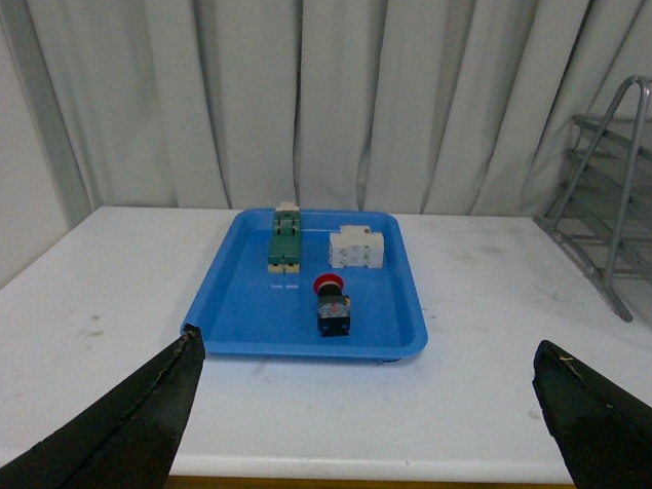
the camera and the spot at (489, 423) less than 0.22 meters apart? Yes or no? no
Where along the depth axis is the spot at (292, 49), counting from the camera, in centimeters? 59.1 centimeters.
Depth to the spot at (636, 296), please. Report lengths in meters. Somewhere near 0.545 meters.
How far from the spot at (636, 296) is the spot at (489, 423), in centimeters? Roughly 33.0 centimeters in a straight line.
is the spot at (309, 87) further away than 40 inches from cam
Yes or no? no
